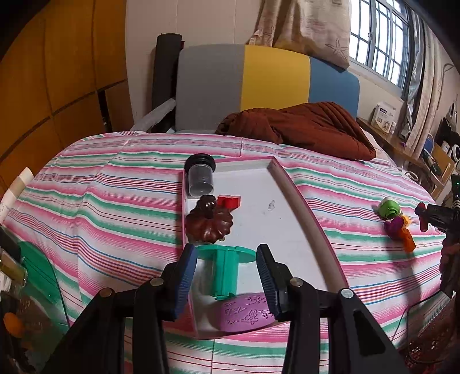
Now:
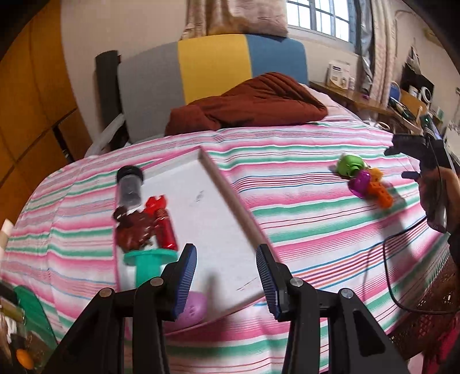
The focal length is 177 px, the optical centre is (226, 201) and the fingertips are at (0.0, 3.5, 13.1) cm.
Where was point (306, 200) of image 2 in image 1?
[355, 230]
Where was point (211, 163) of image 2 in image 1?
[285, 176]
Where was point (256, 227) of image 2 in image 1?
[328, 246]
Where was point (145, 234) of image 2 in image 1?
[224, 229]
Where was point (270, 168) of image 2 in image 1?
[328, 195]
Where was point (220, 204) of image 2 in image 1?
[291, 218]
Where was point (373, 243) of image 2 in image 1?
[397, 278]
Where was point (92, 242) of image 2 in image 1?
[141, 221]
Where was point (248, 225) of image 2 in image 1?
[317, 243]
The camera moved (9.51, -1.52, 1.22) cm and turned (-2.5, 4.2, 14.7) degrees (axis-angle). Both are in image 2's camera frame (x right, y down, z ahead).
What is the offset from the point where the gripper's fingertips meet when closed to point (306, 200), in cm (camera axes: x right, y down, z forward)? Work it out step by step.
In image 1: (355, 230)
Lens distortion: too large to triangulate
Depth: about 27.0 cm
Right of the camera: about 13.1 cm
Down from the camera: about -0.2 cm
From the fingertips = (right, down, depth) - fingertips = (13.1, -0.2, 27.0) - (0.0, 3.5, 13.1) = (13.1, -3.7, 13.9) cm
Would closing now pinch that exact spot? no
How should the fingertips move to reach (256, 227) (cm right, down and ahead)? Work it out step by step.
In image 1: (328, 246)
Lens distortion: too large to triangulate
Depth: about 20.6 cm
Right of the camera = (x - centre x) * depth / focal length = (256 - 226) * 20.6 / 177 = 3.5 cm
Down from the camera = (y - centre y) * depth / focal length = (227 - 201) * 20.6 / 177 = 3.0 cm
From the fingertips = (right, down, depth) - fingertips = (3.5, 3.0, 20.6) - (0.0, 3.5, 13.1) = (3.5, -0.5, 7.5) cm
Would closing now pinch that exact spot? no
